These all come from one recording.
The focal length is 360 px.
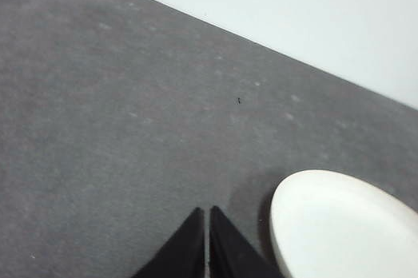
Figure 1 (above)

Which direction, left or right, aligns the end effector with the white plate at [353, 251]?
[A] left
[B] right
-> [B] right
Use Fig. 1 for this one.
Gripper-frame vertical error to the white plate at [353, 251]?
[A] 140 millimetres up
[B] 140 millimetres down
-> [B] 140 millimetres down
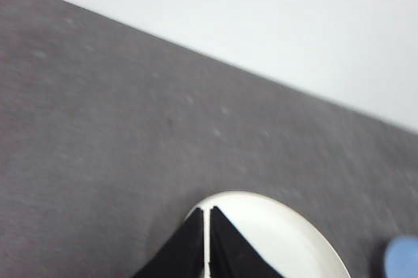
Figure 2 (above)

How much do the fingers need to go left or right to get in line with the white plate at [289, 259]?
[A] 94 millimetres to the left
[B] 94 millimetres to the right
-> [B] 94 millimetres to the right
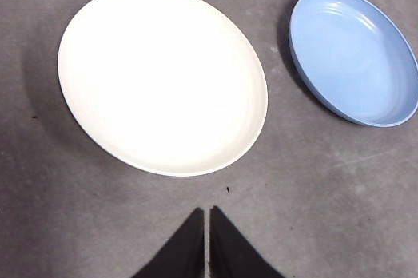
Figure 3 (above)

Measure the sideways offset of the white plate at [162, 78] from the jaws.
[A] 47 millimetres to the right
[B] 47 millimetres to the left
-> [B] 47 millimetres to the left
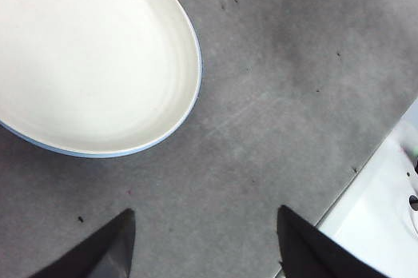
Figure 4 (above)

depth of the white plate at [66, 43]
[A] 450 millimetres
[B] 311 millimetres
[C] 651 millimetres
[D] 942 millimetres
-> [B] 311 millimetres
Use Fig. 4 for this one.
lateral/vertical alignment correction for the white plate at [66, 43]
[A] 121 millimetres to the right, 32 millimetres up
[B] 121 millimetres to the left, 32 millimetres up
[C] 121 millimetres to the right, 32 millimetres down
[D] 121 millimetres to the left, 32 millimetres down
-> [B] 121 millimetres to the left, 32 millimetres up
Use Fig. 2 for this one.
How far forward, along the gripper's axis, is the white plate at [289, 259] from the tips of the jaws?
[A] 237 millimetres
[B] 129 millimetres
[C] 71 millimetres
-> [A] 237 millimetres
